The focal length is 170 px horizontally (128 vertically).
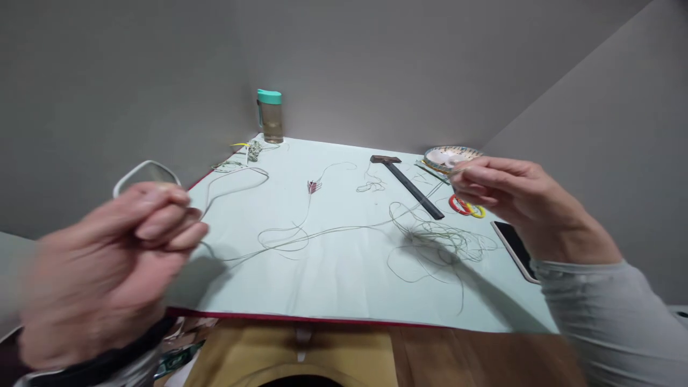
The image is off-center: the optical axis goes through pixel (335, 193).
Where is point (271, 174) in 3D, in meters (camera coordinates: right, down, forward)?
(-0.160, -0.063, 0.425)

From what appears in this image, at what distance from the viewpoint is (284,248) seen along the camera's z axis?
0.276m

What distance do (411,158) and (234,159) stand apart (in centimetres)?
57.1

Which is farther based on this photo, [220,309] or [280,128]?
[280,128]

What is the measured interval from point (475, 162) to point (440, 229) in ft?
0.838

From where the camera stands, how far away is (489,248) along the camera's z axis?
0.351 meters

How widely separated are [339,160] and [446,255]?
411mm

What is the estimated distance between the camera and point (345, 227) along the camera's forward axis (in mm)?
328

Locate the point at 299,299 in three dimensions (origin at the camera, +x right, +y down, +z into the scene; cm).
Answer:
(-4.8, 18.5, 22.1)

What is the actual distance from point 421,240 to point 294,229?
0.249 m

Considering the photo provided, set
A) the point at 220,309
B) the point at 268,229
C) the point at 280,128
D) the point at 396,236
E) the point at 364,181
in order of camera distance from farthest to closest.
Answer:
the point at 280,128 → the point at 364,181 → the point at 396,236 → the point at 268,229 → the point at 220,309

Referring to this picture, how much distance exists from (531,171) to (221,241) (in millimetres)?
410

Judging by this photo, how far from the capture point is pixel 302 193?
38.5 cm

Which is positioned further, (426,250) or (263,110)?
(263,110)

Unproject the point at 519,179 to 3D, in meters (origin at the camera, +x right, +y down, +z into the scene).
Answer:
(0.166, -0.016, 0.153)

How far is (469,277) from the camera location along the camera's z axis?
290mm

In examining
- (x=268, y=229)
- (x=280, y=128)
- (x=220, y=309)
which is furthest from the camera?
(x=280, y=128)

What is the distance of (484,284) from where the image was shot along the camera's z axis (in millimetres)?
283

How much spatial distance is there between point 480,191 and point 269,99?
0.533 meters

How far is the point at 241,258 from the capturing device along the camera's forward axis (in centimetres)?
25.4

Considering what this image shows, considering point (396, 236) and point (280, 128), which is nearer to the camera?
point (396, 236)

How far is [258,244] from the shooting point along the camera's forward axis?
0.275m

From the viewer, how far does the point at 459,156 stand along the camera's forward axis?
56.9 cm
